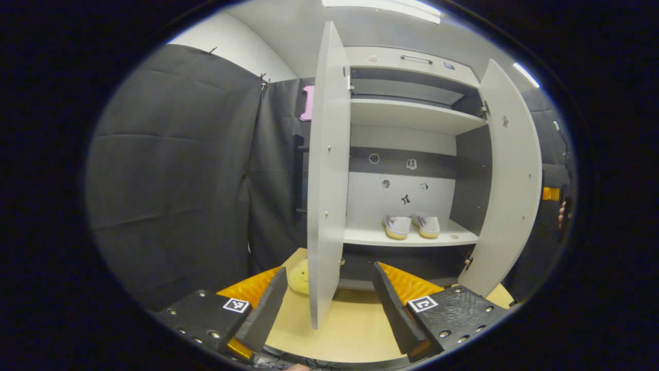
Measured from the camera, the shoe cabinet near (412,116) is 20 in away.
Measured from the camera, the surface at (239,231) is 36 in away.
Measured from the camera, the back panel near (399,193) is 29 in away.
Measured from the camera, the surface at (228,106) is 31 in away.
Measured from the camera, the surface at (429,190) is 27 in away.
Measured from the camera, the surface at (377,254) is 31 in away.
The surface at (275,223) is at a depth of 41 in.
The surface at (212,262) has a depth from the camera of 27 in.
